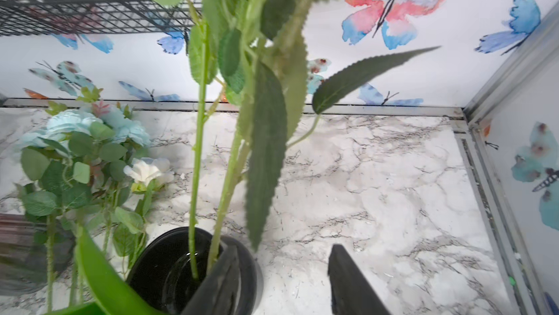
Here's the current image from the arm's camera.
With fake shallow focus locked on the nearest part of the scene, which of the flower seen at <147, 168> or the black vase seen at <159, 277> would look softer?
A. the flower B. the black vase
A
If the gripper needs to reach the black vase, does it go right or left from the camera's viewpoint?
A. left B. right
A
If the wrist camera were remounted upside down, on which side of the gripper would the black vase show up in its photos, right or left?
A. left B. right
B
